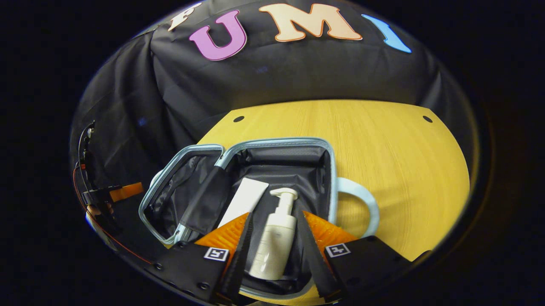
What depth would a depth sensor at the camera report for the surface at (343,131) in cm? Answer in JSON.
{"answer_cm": 37.4}
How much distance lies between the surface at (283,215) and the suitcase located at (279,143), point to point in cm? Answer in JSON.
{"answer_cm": 15.8}
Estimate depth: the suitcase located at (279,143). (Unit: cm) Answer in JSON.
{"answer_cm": 27.4}
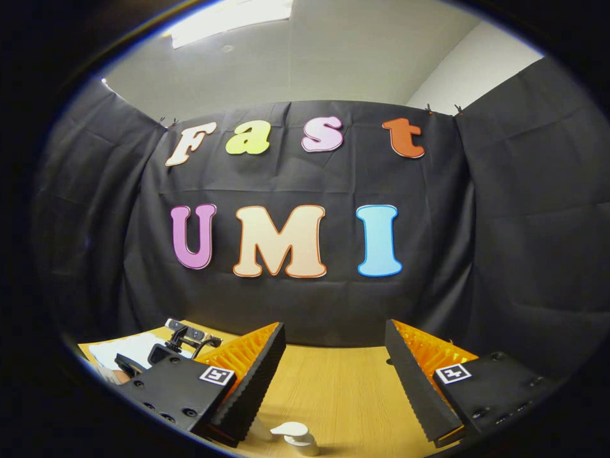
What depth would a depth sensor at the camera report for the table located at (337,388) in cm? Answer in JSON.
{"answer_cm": 42.3}
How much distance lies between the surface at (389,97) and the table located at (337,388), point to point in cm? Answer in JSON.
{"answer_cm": 313.9}
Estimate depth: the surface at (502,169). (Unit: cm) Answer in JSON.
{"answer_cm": 54.3}
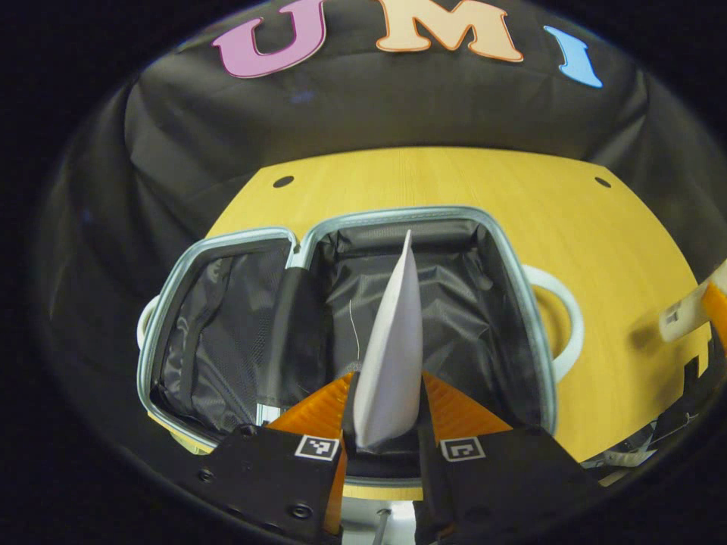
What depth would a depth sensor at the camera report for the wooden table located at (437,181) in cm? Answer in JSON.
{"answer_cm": 43.0}
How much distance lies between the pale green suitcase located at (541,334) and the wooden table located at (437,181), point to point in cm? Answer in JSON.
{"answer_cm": 38.3}
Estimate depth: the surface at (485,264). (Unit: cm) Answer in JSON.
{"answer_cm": 25.1}
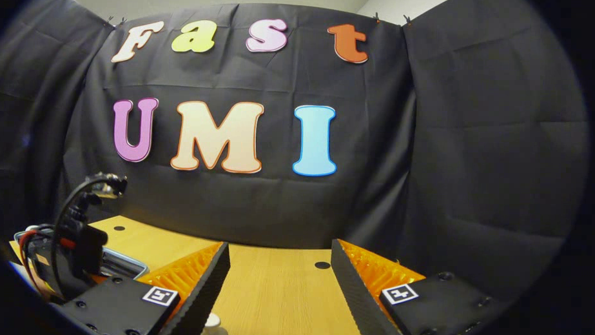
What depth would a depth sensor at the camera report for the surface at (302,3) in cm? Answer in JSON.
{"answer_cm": 184.9}
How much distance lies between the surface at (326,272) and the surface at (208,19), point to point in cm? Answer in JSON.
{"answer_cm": 144.1}
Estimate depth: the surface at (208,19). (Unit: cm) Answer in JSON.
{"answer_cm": 75.6}
